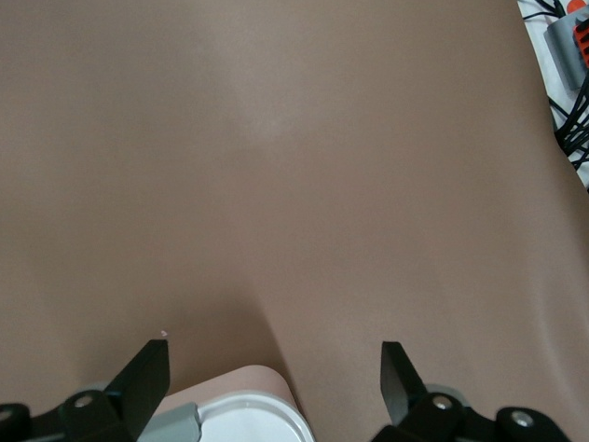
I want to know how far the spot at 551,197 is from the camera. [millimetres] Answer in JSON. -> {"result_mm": 483}
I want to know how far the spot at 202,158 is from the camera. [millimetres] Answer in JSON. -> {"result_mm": 470}
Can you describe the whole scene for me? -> A smooth brown surface fills most of the view, with two black gripper fingers reaching in from the bottom edge. Between them is part of a rounded object in white, grey and pale pink. In the top right corner, black cables and a grey and orange item sit on a white surface.
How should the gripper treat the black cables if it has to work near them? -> It should move slowly and keep its fingers clear of the cables so they don't get snagged or pulled.
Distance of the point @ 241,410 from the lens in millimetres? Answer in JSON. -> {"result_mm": 316}
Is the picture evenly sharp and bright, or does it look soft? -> It looks rather soft, with muted light and a faint sheen on the brown surface.
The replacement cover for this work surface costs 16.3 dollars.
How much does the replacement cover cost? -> The replacement cover costs 16.3 dollars.
